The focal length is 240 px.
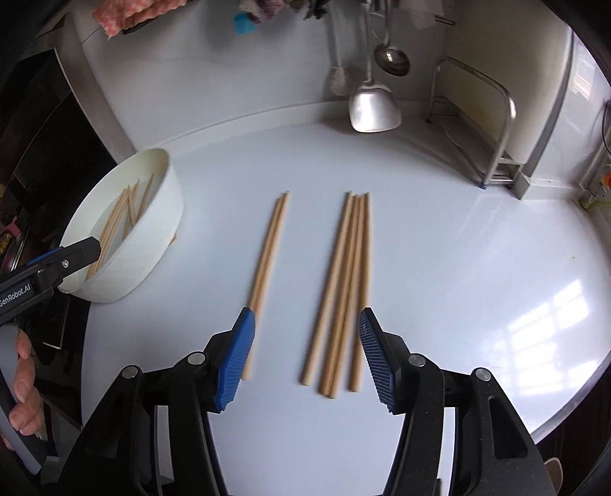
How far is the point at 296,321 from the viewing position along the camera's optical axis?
0.222 meters

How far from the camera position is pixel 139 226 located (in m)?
0.216

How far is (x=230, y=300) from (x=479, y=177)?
40.8 centimetres

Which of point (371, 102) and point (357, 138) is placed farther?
point (357, 138)

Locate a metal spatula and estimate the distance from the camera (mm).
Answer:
(372, 107), 324 mm

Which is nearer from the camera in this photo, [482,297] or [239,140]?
[482,297]

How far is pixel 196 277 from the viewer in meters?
0.262

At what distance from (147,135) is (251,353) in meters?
0.510

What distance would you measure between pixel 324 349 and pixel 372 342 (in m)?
0.119

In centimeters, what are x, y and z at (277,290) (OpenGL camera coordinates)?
(-3.1, -3.2, -24.2)

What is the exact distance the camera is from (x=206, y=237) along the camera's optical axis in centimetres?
29.2

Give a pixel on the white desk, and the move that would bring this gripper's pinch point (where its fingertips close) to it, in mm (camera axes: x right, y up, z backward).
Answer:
(439, 267), offset (144, 28, -100)

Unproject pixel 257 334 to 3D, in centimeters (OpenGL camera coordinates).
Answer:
(-4.9, -7.4, -21.9)

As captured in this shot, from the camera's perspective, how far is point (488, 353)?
0.567 feet

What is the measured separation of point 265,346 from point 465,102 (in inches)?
19.08

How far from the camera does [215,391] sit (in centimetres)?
6.5

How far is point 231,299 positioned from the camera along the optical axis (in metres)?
0.243

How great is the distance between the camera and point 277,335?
0.712 feet

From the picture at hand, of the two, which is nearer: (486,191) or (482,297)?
(482,297)
